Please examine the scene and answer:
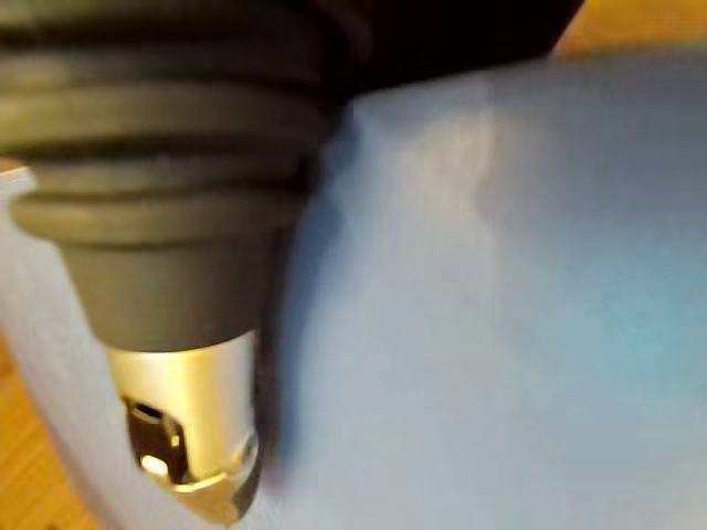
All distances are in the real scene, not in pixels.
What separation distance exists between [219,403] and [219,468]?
0.94 inches

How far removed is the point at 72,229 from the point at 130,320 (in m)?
0.027

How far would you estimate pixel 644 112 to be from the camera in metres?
0.080

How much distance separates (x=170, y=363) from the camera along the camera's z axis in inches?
3.46

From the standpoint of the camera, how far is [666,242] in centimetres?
8.7

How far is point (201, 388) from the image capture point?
0.307ft

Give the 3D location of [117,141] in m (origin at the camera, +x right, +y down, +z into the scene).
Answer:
(-0.039, -0.024, 0.058)

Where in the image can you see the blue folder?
(496, 331)

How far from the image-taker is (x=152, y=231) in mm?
69

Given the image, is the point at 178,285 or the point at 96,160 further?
the point at 178,285

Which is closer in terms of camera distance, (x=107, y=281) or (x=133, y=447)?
(x=107, y=281)

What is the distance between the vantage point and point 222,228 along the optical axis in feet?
0.253

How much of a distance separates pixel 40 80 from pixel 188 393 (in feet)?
0.248

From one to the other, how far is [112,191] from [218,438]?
0.250 feet

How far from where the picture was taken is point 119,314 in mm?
80

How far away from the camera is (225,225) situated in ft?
0.249

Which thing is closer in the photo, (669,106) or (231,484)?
(669,106)

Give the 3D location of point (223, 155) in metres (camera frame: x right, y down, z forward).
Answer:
(-0.023, -0.024, 0.065)
